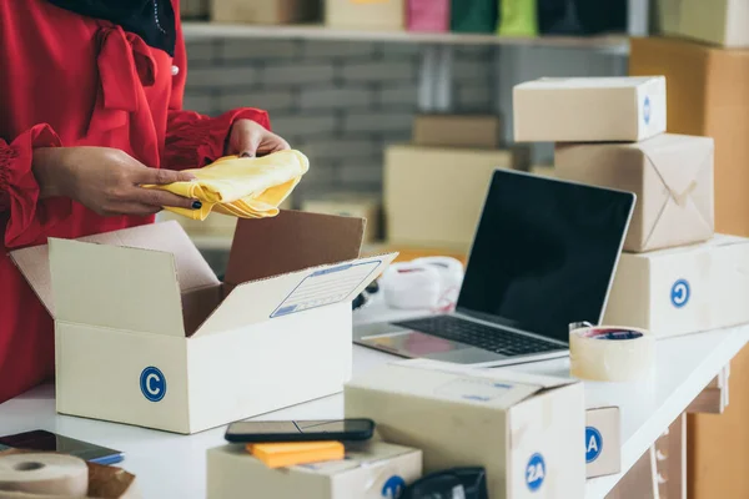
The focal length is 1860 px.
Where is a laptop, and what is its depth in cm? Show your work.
Location: (523, 275)
Edge pixels: (406, 357), (628, 192)
Span in pixels = √((628 − 406)² + (357 − 192)²) = 277 px
Actual span ≈ 35.1 cm
Distance = focal length × actual span ÷ span in pixels = 1860 × 35.1 ÷ 277 = 235.7 cm
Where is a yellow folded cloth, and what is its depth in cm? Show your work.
Location: (241, 185)
Edge pixels: (144, 186), (308, 167)
Span in pixels = √((308 − 144)² + (186 − 167)²) = 165 px
Actual span ≈ 18.2 cm
Distance = focal length × actual span ÷ span in pixels = 1860 × 18.2 ÷ 165 = 205.2 cm
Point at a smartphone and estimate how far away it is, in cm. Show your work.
Location: (300, 431)
Edge pixels: (226, 433), (373, 428)
Span in pixels = √((373 − 226)² + (433 − 428)²) = 147 px
Actual span ≈ 13.3 cm
Distance = focal length × actual span ÷ span in pixels = 1860 × 13.3 ÷ 147 = 168.3 cm
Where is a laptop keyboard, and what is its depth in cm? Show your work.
Location: (479, 336)
Edge pixels: (397, 322), (563, 348)
Span in pixels = √((563 − 397)² + (348 − 322)²) = 168 px
Actual span ≈ 21.1 cm
Distance = focal length × actual span ÷ span in pixels = 1860 × 21.1 ÷ 168 = 233.6 cm
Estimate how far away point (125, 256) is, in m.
1.931
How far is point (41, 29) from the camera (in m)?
2.105
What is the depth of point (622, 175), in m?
2.369
